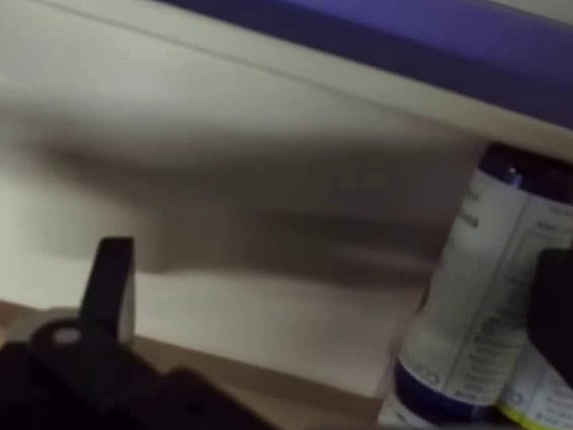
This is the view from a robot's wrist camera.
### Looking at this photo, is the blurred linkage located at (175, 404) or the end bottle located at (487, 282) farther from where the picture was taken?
end bottle

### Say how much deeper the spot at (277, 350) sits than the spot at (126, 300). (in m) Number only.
0.056

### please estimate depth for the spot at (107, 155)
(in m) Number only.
0.168

